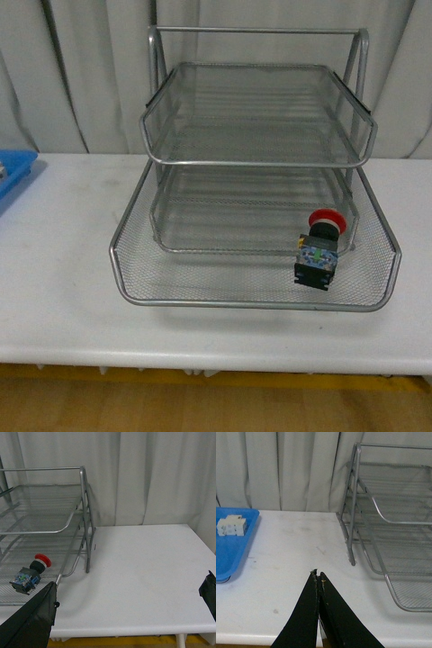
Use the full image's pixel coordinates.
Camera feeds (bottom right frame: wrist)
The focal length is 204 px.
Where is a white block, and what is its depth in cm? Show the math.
Pixel: (232, 526)
Edge pixels: (217, 525), (246, 525)
Apparent size = 246 − 217 = 29 px
Real size ≈ 8.2 cm
Distance from the camera = focal length × real size ÷ apparent size = 204 × 8.2 ÷ 29 = 57.7 cm
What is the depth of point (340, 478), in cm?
66.0
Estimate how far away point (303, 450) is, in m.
0.619
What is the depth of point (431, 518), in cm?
59.1
